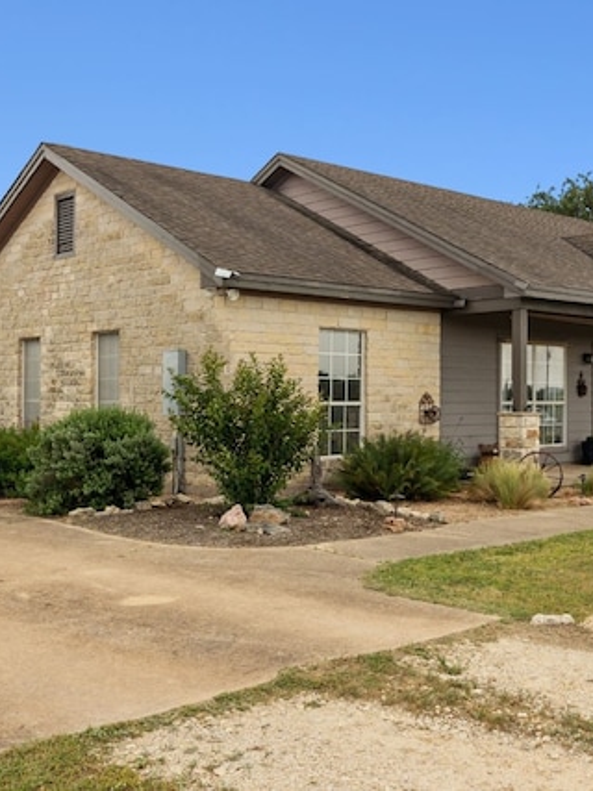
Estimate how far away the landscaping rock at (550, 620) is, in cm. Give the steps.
Endpoints: (530, 619), (575, 620)
Actual size ≈ 31.2 cm
Size in pixels = √((575 − 530)² + (620 − 619)²) = 45 px
Focal length ≈ 970 px
Distance from the camera = focal length × actual size / size in pixels = 970 × 31.2 / 45 = 672.5 cm
